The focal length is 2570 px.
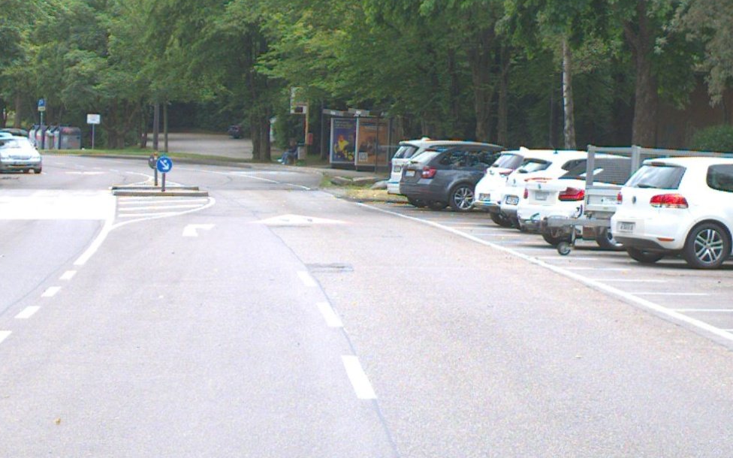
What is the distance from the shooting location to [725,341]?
20.7 m

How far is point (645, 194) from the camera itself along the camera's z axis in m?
34.7

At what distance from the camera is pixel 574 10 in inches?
2101

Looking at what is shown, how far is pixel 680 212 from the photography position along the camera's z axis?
3378 cm

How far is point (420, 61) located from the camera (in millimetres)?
76828

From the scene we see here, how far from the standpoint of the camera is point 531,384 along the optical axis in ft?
55.3

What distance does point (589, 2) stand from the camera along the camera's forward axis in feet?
175

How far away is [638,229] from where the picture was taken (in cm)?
3453

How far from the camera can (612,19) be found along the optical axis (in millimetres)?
63048
